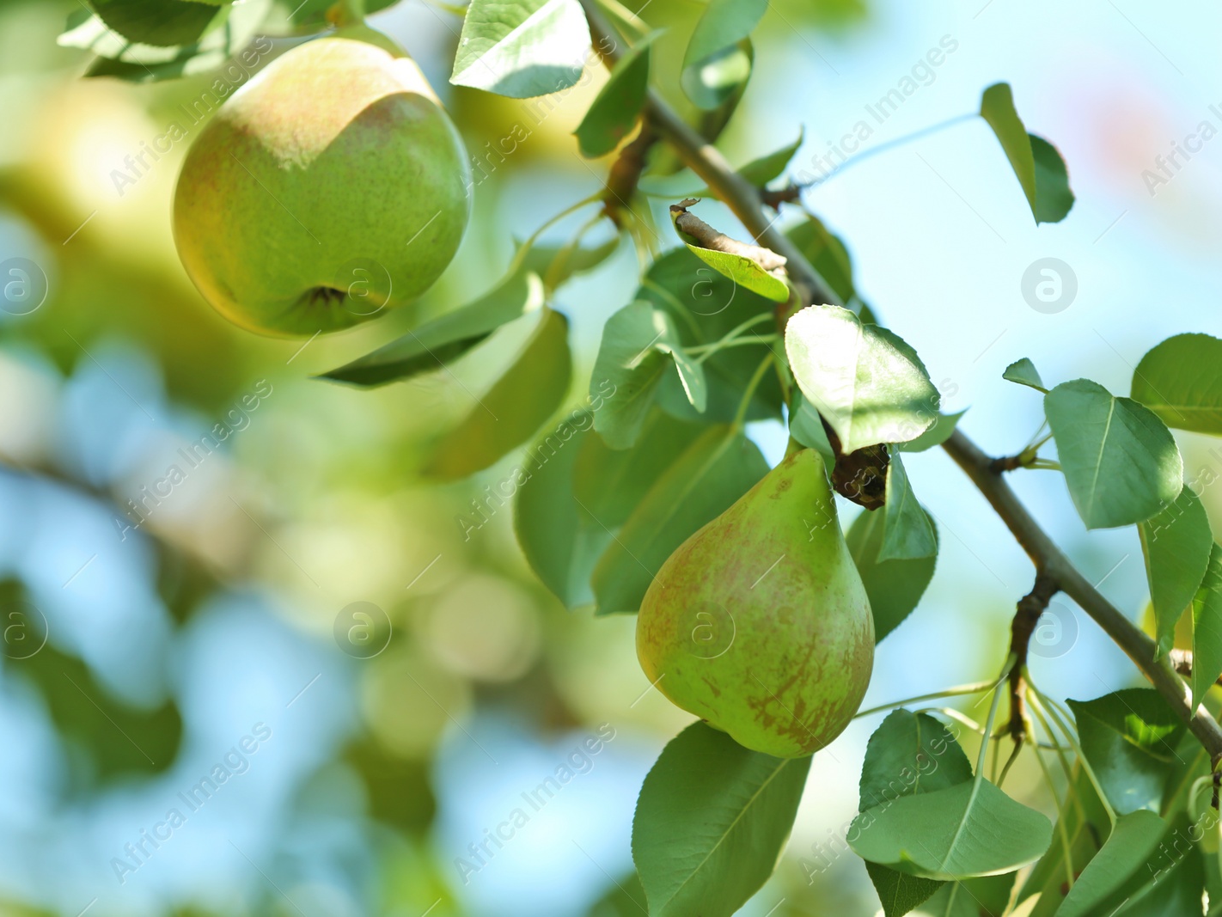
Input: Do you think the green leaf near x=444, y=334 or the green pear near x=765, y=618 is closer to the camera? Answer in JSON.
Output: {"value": "green pear"}
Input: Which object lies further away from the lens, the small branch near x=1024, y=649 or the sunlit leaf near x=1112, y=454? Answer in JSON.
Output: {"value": "small branch"}
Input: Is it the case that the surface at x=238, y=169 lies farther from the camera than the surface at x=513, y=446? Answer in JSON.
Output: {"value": false}
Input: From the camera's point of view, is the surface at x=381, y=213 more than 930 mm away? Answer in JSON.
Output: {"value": false}
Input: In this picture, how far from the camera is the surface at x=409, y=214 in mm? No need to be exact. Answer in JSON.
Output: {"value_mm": 451}
